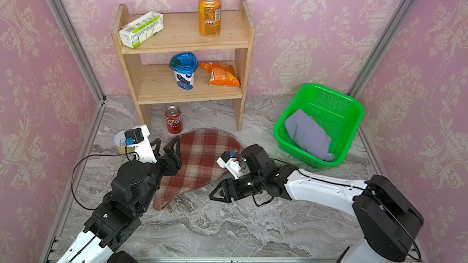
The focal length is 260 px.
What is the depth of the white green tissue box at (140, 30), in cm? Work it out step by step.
True size ≈ 15.3 cm
Endpoints: (119, 42), (162, 17)
Apparent size = sqrt((162 - 119)^2 + (42 - 17)^2) = 50 px
Depth = focal length * true size / apparent size = 260 * 15.3 / 50 = 79.6 cm
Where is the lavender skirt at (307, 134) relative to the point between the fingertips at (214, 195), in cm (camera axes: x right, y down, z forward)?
35.6, -18.5, 17.1
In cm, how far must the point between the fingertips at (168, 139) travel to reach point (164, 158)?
11.6
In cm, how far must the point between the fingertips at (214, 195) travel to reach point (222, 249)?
16.8
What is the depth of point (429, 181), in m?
0.82
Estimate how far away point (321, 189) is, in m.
0.55
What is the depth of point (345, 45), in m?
1.05
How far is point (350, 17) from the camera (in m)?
0.96
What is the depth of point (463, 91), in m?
0.72
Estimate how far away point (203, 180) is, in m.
0.92
